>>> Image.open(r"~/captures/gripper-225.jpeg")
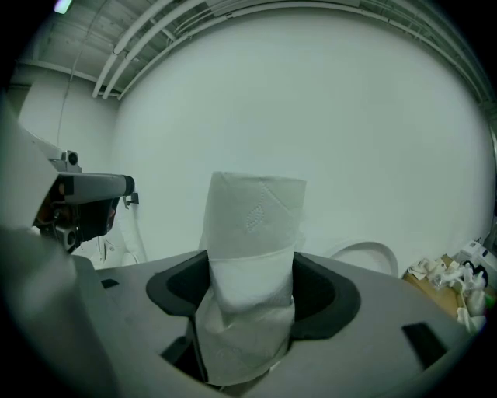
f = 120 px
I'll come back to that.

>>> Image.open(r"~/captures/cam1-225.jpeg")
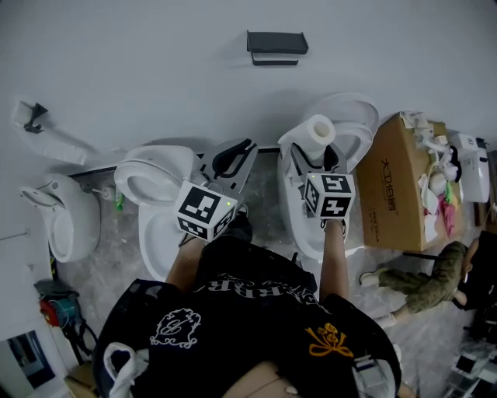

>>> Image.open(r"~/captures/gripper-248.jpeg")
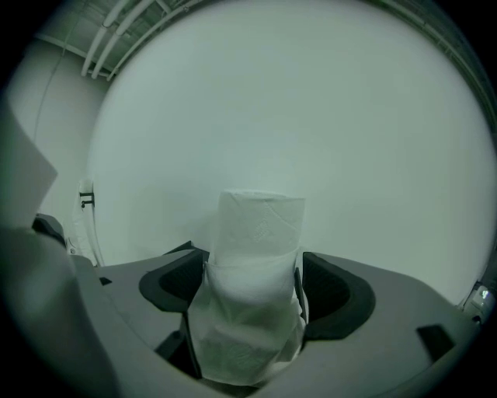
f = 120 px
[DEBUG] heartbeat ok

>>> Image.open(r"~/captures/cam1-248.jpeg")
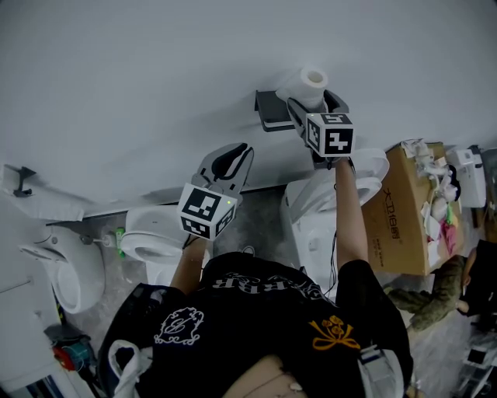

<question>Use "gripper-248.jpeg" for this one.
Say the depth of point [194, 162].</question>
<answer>17.8 cm</answer>
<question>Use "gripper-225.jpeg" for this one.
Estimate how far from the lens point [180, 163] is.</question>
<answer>59.6 cm</answer>
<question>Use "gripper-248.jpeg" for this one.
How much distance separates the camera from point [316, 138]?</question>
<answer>13.3 cm</answer>
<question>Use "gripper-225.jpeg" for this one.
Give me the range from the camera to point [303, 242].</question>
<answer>44.7 cm</answer>
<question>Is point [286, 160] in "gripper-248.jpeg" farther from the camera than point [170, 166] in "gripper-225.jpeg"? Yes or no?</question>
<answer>No</answer>
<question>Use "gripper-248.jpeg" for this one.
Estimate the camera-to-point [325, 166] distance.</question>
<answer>13.2 cm</answer>
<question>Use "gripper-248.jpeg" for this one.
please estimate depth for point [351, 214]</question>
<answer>12.5 cm</answer>
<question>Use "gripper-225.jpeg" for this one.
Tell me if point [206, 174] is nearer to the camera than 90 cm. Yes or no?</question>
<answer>Yes</answer>
